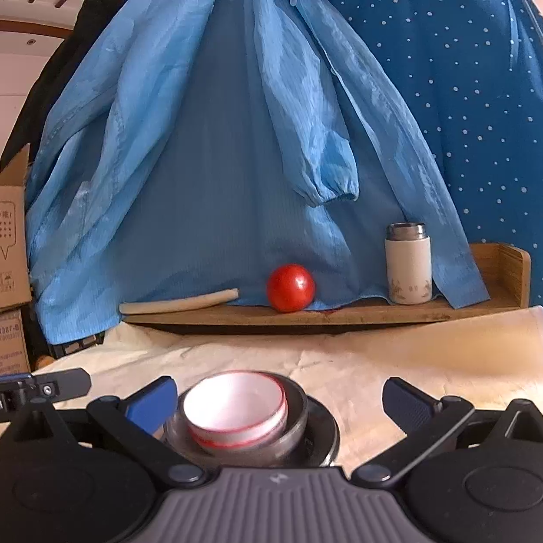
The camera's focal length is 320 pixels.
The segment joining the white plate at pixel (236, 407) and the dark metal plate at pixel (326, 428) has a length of 7.9 cm.
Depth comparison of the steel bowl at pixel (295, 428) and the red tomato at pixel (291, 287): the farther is the red tomato.
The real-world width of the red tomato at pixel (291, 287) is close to 7.2 cm.
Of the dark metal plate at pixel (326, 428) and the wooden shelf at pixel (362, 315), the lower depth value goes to the dark metal plate.
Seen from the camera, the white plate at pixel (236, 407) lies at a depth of 25.9 cm.
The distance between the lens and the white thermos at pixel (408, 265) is 40.7 cm.
